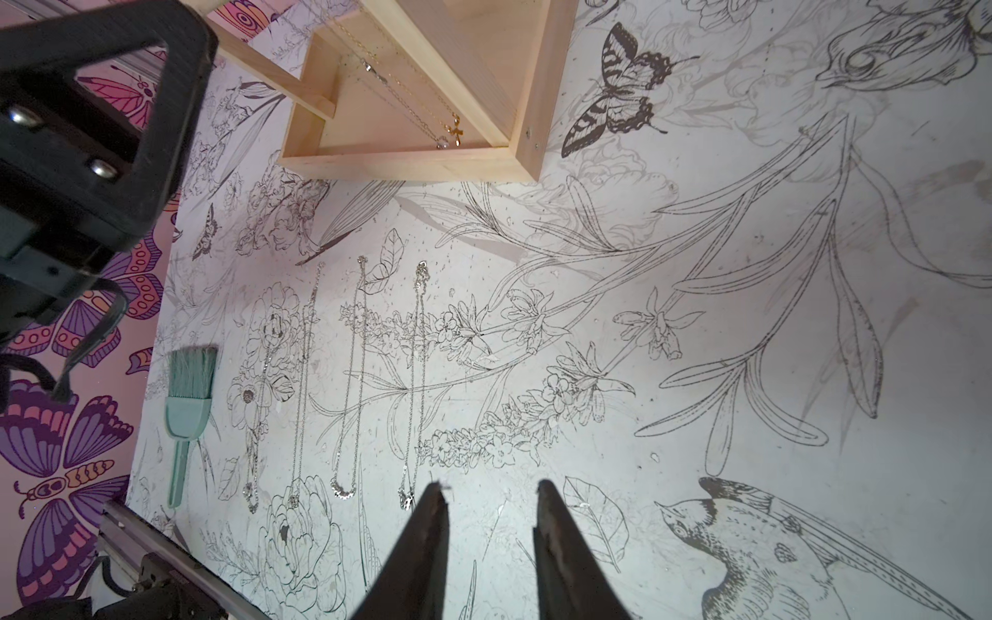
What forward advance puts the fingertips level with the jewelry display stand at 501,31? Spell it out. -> twenty-nine centimetres
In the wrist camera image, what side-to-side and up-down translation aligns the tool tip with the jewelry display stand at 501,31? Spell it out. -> one centimetre to the right and fifteen centimetres up
